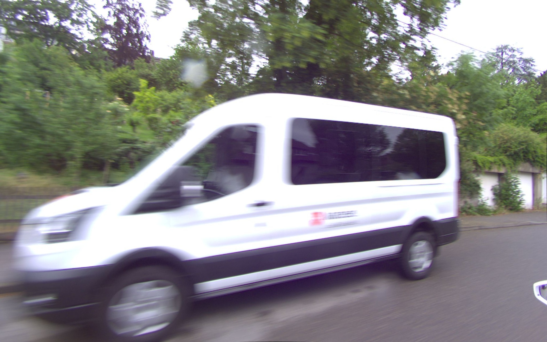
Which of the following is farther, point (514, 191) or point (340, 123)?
point (514, 191)

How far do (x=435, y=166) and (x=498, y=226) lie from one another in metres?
6.67

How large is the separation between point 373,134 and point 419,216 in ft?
4.92

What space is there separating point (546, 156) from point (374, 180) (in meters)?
20.9

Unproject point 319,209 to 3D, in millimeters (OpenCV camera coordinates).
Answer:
(520, 417, 3306)

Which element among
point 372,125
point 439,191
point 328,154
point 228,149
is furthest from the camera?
point 439,191

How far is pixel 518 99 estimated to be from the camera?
68.9 feet

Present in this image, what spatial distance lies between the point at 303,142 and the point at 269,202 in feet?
2.68

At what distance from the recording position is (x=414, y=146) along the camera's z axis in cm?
405

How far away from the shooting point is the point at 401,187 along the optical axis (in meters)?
3.97

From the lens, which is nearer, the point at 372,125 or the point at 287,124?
the point at 287,124

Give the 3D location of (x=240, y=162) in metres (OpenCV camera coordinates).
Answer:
(-0.36, -0.11, 2.85)

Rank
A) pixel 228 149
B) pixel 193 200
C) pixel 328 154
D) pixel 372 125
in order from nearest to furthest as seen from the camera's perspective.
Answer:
pixel 193 200 < pixel 228 149 < pixel 328 154 < pixel 372 125

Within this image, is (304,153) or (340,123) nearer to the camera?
(304,153)

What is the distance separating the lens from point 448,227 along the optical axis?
4455 millimetres

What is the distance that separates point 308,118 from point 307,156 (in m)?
0.42

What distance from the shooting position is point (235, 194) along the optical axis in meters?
2.83

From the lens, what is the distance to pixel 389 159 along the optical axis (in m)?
3.90

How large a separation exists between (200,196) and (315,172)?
134 centimetres

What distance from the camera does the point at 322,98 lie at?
3.41 meters

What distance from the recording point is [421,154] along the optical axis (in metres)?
4.03

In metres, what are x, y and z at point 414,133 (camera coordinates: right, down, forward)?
(2.07, -0.56, 4.15)

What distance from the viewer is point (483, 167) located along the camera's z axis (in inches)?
574
